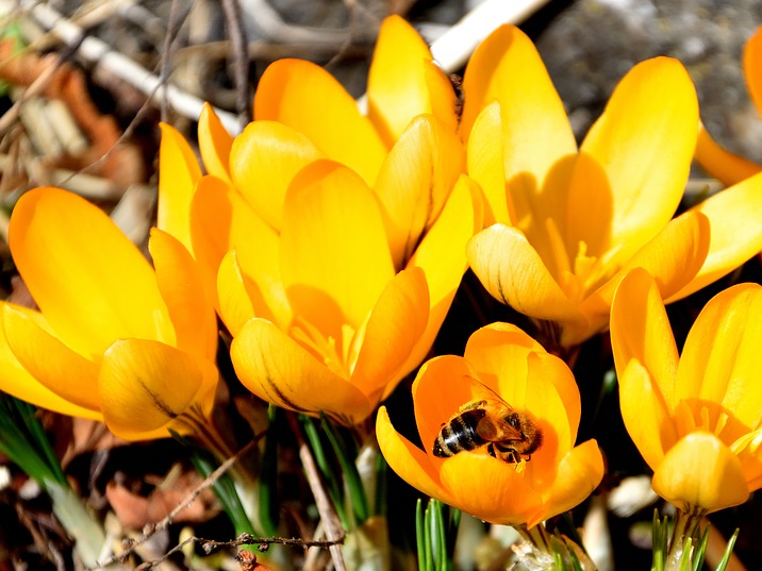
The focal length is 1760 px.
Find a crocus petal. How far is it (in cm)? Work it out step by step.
Position in the image: (645, 149)
Opposite edges: (626, 250), (663, 57)
Size in the image = √((663 - 626)² + (250 - 57)²) = 197 px
Actual size ≈ 2.8 cm
Distance from the camera = focal length · actual size / size in the image = 1760 · 2.8 / 197 = 25.0 cm
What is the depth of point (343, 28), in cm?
32.0
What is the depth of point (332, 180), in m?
0.228
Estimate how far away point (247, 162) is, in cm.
23.4
